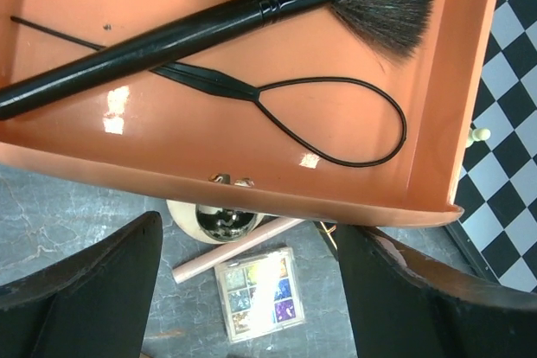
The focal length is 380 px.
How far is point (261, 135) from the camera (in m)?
0.162
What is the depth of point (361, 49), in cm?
16.6
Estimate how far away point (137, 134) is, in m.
0.151
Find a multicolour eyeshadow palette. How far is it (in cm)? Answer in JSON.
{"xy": [258, 282], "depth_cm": 32.9}
